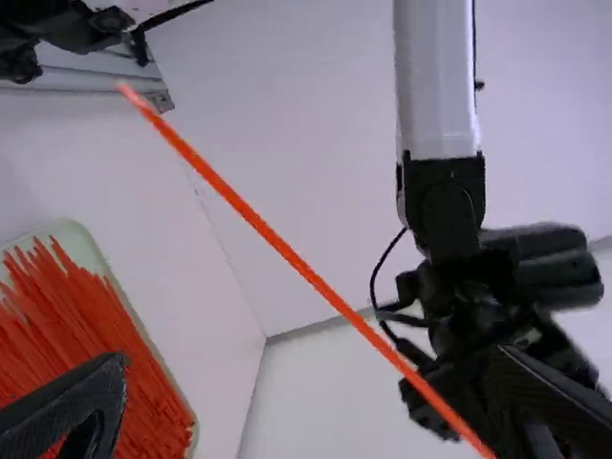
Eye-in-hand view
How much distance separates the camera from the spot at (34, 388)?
13.9 inches
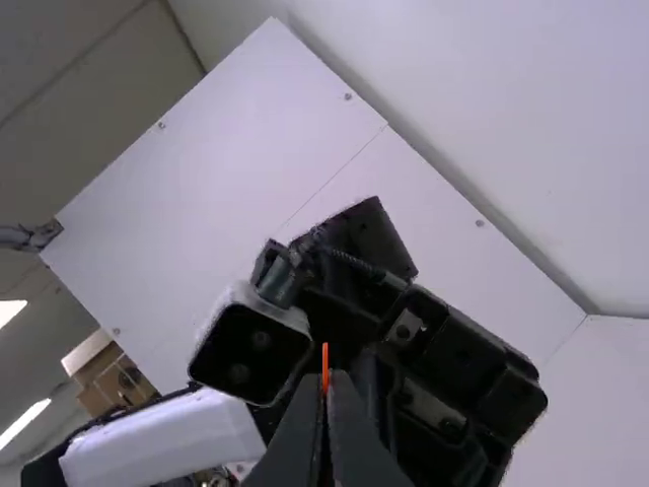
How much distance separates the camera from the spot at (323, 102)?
35.6 inches
